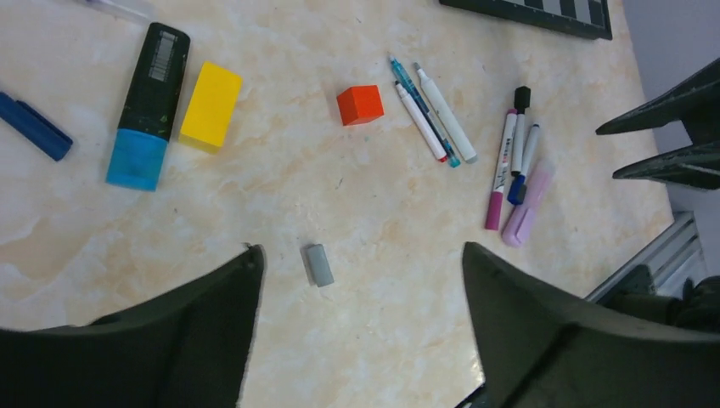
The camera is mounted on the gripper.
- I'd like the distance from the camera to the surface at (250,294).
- About 0.126 m.
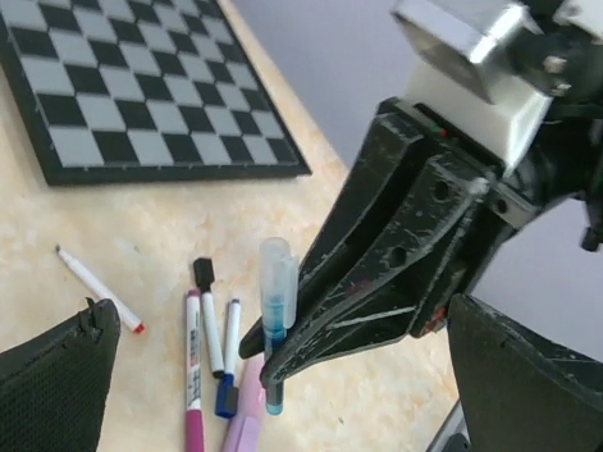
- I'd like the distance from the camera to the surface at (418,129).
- About 0.231 m.
